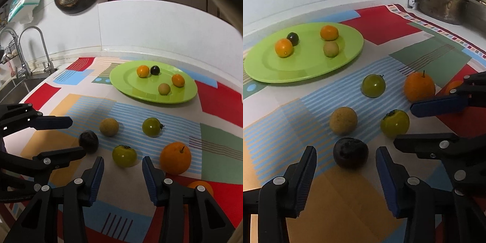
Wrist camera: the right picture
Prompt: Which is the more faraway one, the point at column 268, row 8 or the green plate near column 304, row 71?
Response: The point at column 268, row 8

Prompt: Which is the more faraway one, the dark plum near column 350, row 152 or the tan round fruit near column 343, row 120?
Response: The tan round fruit

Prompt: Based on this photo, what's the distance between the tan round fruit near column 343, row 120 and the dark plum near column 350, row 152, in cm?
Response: Around 3.6 cm

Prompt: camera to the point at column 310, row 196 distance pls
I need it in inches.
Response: Around 4.9 in

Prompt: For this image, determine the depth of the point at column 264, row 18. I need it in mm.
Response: Around 259 mm

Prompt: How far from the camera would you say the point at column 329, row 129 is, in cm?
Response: Around 16.8 cm

